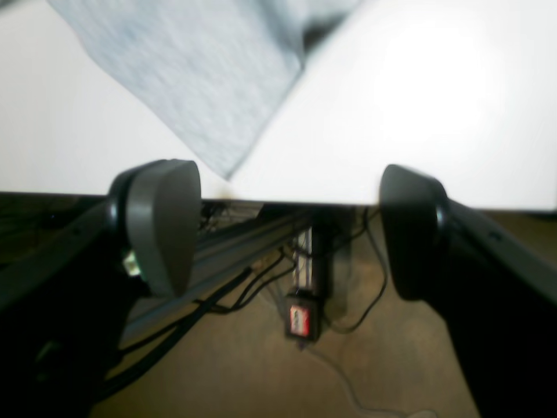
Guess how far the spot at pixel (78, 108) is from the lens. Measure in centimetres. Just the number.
19.3
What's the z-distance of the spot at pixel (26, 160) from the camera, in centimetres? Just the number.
21.7
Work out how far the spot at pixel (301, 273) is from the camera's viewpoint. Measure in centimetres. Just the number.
90.5
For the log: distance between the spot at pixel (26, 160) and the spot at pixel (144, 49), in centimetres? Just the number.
12.1
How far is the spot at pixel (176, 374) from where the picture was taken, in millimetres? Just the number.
1236
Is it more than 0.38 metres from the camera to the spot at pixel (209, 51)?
No.
